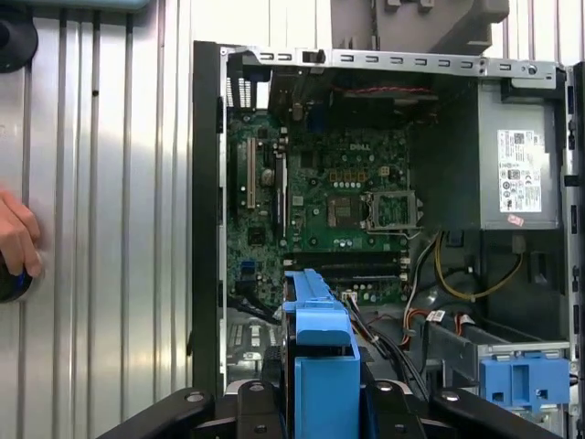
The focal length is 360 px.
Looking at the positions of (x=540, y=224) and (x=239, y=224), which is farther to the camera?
(x=239, y=224)

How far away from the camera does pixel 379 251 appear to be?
466 millimetres

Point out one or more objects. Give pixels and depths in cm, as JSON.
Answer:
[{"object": "motherboard", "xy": [329, 202], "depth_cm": 46.0}, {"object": "blue latch", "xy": [521, 379], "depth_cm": 32.3}]

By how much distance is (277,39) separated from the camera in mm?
482

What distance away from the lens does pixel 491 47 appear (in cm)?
51.3

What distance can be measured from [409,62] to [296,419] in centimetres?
30.2

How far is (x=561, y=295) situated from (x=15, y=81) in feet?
2.157

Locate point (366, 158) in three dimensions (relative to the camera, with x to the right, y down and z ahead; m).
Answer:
(0.099, -0.084, 0.469)

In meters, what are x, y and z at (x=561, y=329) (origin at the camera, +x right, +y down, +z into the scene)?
(0.257, 0.101, 0.340)

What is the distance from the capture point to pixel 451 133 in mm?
381

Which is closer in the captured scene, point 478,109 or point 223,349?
point 223,349

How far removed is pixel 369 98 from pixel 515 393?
29.5 centimetres

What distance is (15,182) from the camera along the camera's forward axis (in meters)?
0.444

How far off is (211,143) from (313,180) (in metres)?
0.190

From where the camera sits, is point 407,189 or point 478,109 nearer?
point 478,109

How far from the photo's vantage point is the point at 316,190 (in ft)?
1.512

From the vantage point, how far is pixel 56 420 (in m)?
0.437

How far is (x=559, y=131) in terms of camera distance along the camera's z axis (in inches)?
13.29
